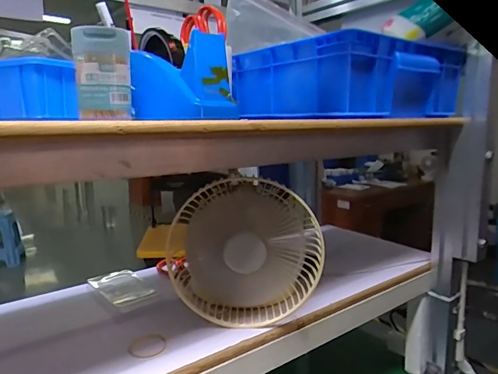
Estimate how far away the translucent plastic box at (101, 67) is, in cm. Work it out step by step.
Opposite edges: (101, 25), (103, 120)
True size ≈ 8.4 cm
Size in pixels = √((103 − 101)² + (120 − 25)²) = 95 px
Focal length ≈ 400 px
Depth = focal length × true size ÷ size in pixels = 400 × 8.4 ÷ 95 = 35.4 cm
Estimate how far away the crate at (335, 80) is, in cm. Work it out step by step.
Opposite edges: (232, 75), (461, 72)
True size ≈ 38.6 cm
Size in pixels = √((461 − 232)² + (75 − 72)²) = 229 px
Depth = focal length × true size ÷ size in pixels = 400 × 38.6 ÷ 229 = 67.4 cm
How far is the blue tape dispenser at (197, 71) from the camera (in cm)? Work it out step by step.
Opposite edges: (131, 74), (228, 74)
True size ≈ 13.1 cm
Size in pixels = 228 − 131 = 97 px
Depth = focal length × true size ÷ size in pixels = 400 × 13.1 ÷ 97 = 54.0 cm
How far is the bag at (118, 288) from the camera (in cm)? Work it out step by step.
Opposite edges: (87, 279), (157, 294)
True size ≈ 11.5 cm
Size in pixels = √((157 − 87)² + (294 − 279)²) = 72 px
Depth = focal length × true size ÷ size in pixels = 400 × 11.5 ÷ 72 = 63.9 cm
